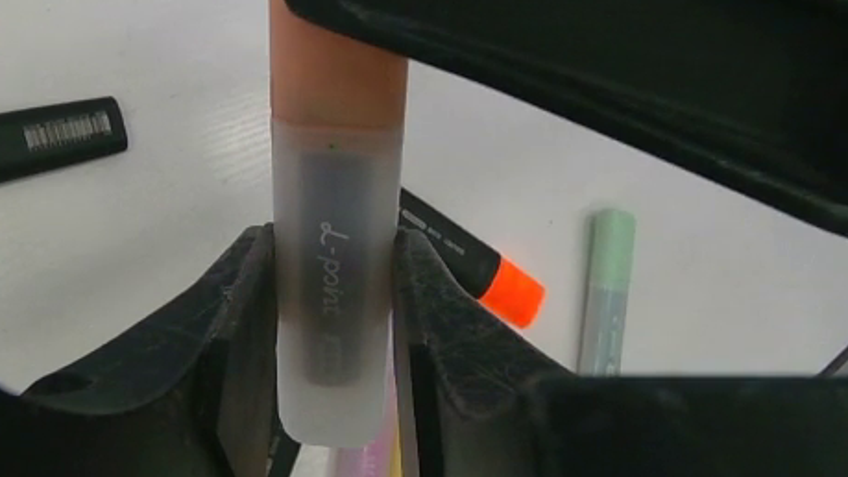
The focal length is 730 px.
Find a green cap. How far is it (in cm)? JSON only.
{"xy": [612, 226], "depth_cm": 40.4}
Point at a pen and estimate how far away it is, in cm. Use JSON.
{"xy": [337, 87], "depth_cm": 11.9}
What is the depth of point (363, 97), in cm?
12.0
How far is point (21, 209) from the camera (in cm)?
28.3
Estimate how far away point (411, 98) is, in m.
0.37
